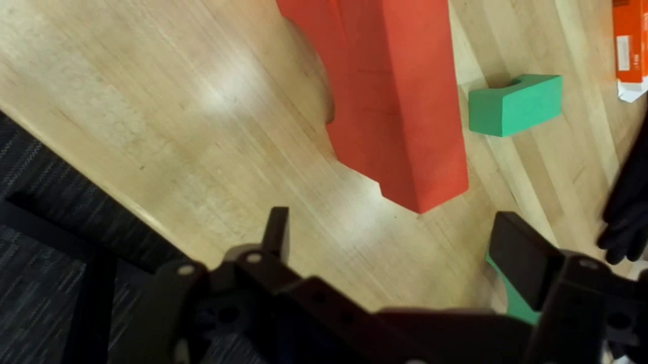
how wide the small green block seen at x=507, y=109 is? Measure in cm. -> About 4.2 centimetres.
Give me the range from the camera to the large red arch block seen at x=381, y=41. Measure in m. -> The camera is 0.169 metres from the large red arch block seen at x=381, y=41.
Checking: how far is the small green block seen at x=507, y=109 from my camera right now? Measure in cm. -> Around 31.7 centimetres.
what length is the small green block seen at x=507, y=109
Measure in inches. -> Around 3.3 inches long.
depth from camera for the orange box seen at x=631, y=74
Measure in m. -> Close to 0.414 metres.
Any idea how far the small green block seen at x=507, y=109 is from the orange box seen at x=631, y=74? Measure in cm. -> Best guess: 21.7 centimetres.
